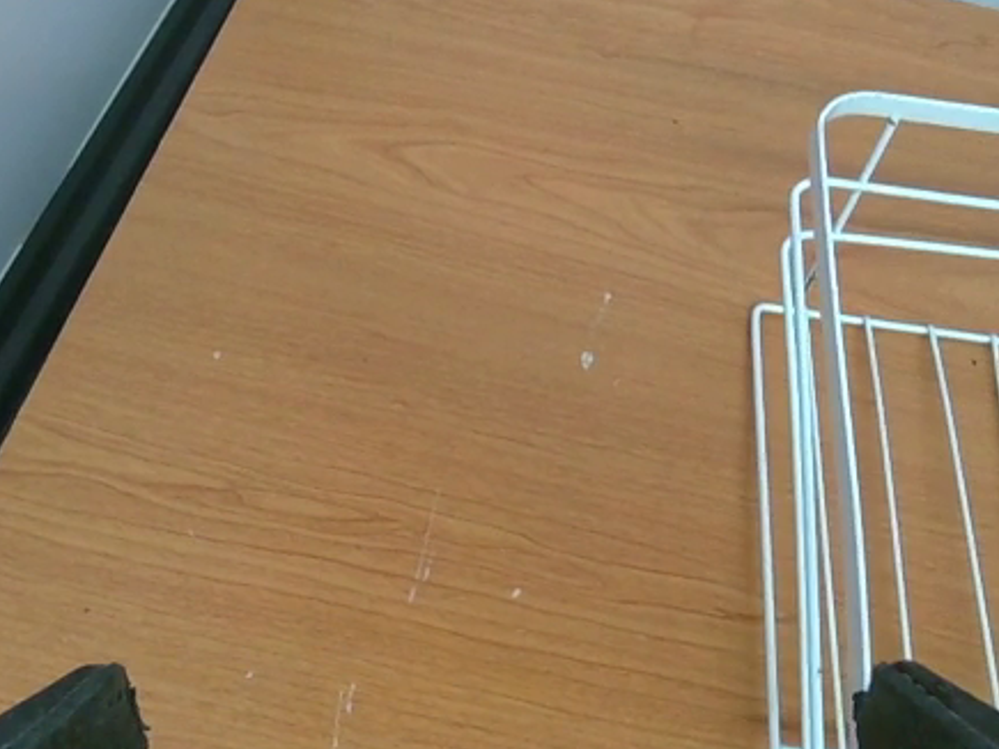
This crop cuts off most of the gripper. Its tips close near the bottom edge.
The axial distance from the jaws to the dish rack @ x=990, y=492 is 0.259 meters.
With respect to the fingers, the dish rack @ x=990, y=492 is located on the right.
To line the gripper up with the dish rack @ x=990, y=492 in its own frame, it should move 0.213 meters right and 0.128 meters down.
